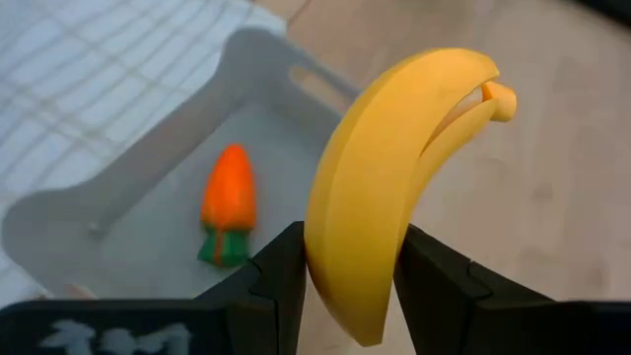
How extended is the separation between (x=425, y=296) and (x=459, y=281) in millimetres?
15

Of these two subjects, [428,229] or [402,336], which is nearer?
[402,336]

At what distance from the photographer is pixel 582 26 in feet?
1.396

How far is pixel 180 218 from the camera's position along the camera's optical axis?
23.4 cm

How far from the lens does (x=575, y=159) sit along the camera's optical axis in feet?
1.083

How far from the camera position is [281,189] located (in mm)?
259

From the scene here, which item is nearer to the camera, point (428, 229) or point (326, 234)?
point (326, 234)

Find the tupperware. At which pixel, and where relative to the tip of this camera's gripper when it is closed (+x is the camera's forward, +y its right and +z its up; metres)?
(129, 187), offset (0.106, -0.139, 0.012)

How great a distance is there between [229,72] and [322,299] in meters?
0.196

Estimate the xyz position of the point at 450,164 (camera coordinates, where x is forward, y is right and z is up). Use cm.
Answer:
(29.9, 12.6, 1.4)

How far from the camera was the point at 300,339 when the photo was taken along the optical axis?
0.220 meters

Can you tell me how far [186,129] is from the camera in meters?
0.232

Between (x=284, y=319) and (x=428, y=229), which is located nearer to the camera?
(x=284, y=319)

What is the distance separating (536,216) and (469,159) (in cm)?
8.0

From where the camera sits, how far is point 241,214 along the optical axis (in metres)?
0.211

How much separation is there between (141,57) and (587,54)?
1.697 feet

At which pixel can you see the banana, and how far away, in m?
(395,187), 0.079 m

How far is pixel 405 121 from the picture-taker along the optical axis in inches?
3.20

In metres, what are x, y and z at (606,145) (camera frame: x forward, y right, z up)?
(0.346, 0.319, 0.036)
